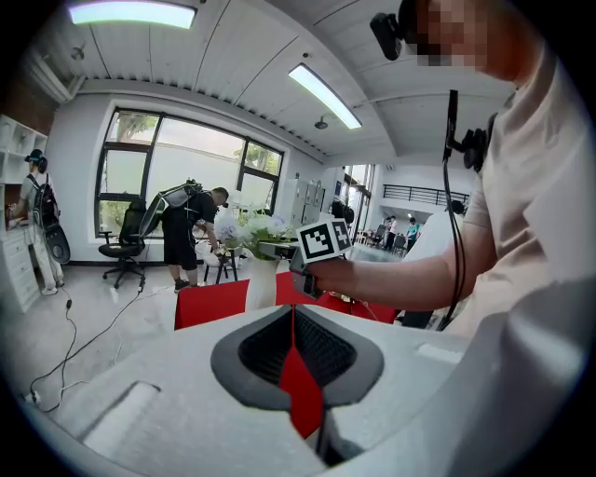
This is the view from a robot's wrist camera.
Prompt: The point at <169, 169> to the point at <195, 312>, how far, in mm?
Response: 2764

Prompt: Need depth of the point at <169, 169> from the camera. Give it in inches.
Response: 73.2

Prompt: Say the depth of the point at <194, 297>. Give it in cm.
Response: 45.2

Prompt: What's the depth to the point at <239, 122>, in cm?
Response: 211.1

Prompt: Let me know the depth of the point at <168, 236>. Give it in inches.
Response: 48.9

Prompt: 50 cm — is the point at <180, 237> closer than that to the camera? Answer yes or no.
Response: No.

